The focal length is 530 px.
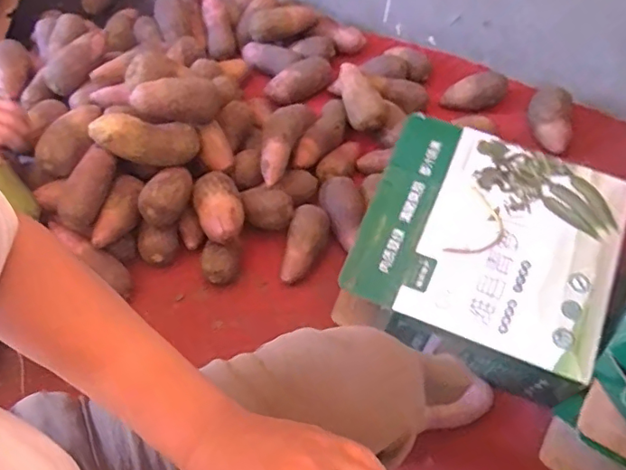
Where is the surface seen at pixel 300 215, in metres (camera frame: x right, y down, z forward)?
(-0.032, -0.032, 0.975)

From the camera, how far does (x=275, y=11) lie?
1.26 meters

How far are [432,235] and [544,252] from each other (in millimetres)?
152

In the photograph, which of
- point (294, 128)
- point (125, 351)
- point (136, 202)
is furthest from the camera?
point (294, 128)

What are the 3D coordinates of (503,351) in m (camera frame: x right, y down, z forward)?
(0.255, 0.166, 0.797)

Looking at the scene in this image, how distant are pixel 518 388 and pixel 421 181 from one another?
34.1cm

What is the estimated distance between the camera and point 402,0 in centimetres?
132.0

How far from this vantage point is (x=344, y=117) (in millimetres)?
1158

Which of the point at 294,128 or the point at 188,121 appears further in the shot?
the point at 294,128

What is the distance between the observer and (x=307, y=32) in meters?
1.36

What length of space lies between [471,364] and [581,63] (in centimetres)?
72.5

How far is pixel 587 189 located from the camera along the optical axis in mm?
899

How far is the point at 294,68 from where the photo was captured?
1.21 metres

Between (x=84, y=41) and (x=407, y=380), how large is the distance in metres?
0.91

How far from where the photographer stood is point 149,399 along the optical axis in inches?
12.48

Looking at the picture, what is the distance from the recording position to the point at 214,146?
0.97 m

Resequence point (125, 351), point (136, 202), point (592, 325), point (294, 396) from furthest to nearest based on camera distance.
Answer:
point (136, 202) > point (592, 325) > point (294, 396) > point (125, 351)

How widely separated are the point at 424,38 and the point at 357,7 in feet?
0.58

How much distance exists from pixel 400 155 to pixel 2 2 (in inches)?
42.69

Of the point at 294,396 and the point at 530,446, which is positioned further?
the point at 530,446

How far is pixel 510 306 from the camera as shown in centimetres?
81.2

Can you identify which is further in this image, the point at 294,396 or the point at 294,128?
the point at 294,128

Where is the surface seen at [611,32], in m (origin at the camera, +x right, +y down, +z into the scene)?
(0.545, -0.376, 1.169)
